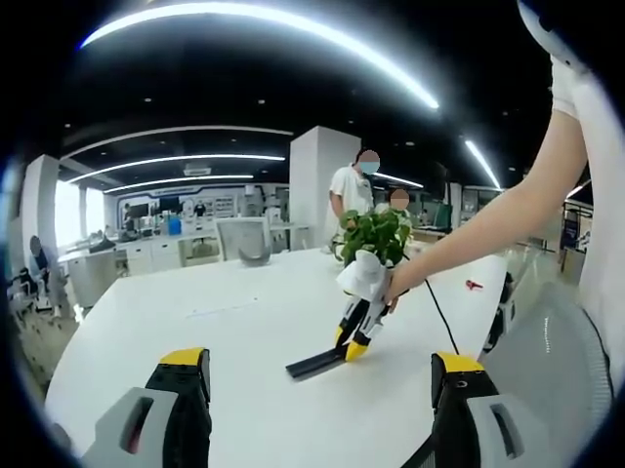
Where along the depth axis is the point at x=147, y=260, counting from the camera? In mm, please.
1823mm
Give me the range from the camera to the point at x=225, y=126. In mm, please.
2790mm
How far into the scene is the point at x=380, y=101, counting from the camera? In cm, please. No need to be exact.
229cm
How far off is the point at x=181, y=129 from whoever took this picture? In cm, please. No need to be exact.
245cm
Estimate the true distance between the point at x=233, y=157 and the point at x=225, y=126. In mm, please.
1285mm
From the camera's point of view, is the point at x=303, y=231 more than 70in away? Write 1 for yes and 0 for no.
1
